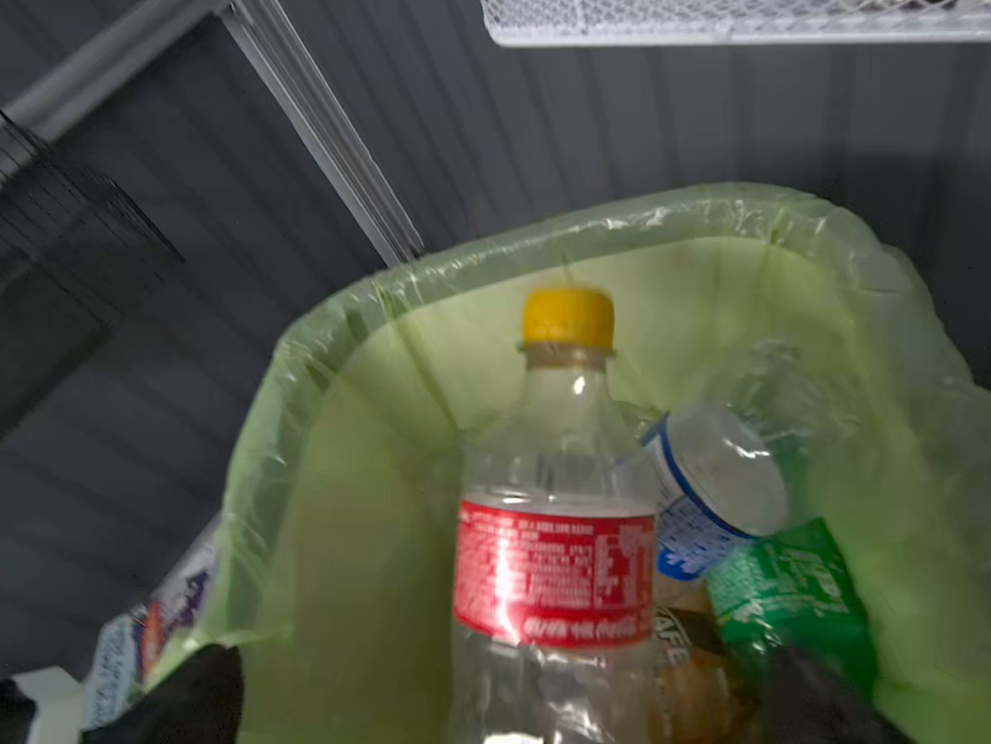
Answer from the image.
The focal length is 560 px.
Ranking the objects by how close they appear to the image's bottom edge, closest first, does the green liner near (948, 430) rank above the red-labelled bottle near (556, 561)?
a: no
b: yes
a

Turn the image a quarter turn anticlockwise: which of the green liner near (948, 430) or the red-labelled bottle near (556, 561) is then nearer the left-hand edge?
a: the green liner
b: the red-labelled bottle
a

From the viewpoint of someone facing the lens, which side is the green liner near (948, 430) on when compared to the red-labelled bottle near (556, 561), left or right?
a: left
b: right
a

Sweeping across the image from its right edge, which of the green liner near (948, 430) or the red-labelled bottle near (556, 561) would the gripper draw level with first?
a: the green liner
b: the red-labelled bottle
a

